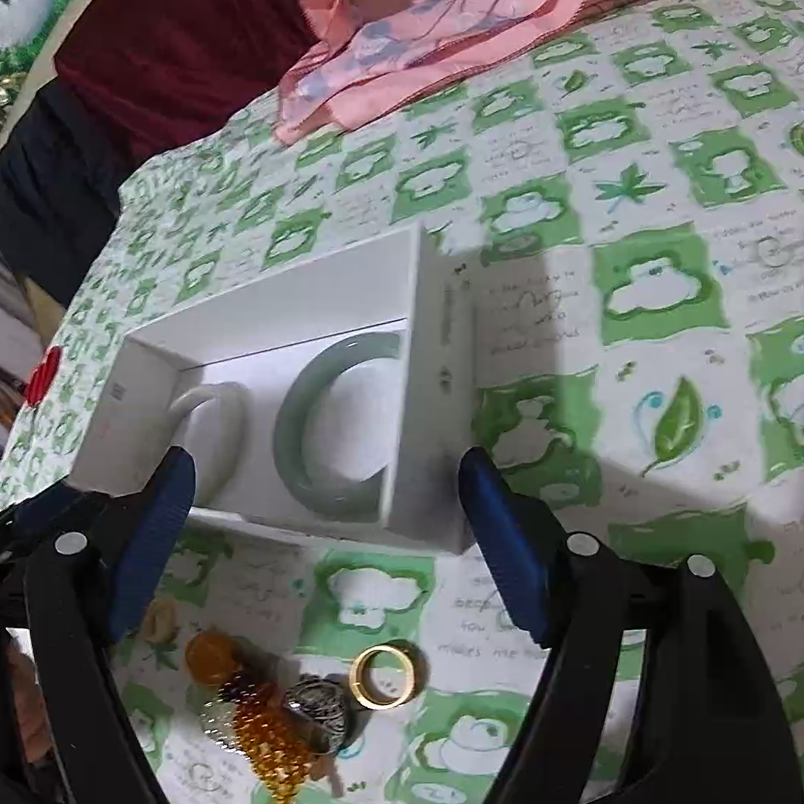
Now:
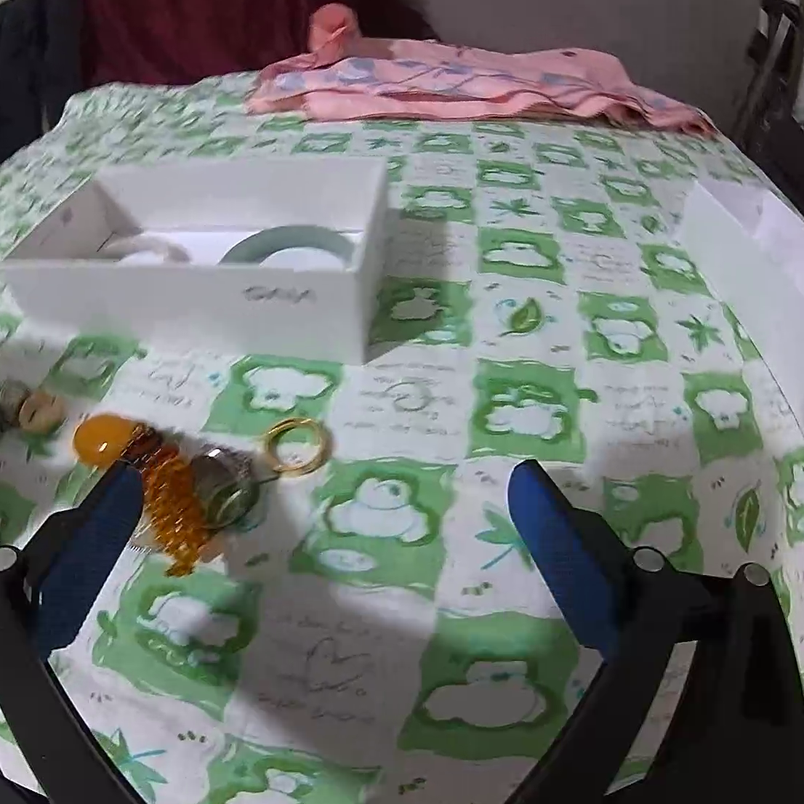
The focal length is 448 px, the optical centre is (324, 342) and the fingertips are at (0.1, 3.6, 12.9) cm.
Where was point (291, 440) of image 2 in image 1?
[383, 664]
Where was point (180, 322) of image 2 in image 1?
[255, 516]
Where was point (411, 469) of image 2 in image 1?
[513, 706]
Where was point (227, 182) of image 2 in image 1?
[267, 303]
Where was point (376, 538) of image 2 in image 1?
[469, 775]
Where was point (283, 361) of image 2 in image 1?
[367, 560]
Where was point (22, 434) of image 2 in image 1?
[148, 640]
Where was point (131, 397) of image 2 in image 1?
[226, 608]
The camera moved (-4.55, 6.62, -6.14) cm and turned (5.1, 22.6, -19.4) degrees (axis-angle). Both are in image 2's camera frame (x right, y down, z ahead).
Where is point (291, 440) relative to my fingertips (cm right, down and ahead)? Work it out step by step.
Match in image 1: (383, 664)
Lens distortion: too large to triangulate
Estimated depth ~ 15.3 cm
Right of the camera = (x - centre x) * depth / focal length = (291 - 324) * 15.3 / 448 = -1.1 cm
Down from the camera = (y - centre y) * depth / focal length = (440 - 342) * 15.3 / 448 = 3.3 cm
From the fingertips = (right, down, depth) - fingertips = (-1.1, 3.3, 15.3) - (0.1, 3.6, 12.9) = (-1.2, -0.3, 2.4) cm
Between the fingers? no
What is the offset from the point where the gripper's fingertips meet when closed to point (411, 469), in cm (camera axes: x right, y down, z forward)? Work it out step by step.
Match in image 1: (513, 706)
Lens distortion: too large to triangulate
Estimated depth ~ 13.9 cm
Right of the camera ~ 2.8 cm
Down from the camera ~ 4.1 cm
From the fingertips = (right, down, depth) - fingertips = (2.8, 4.1, 13.9) - (0.1, 3.6, 12.9) = (2.7, 0.5, 1.0) cm
Between the fingers? maybe
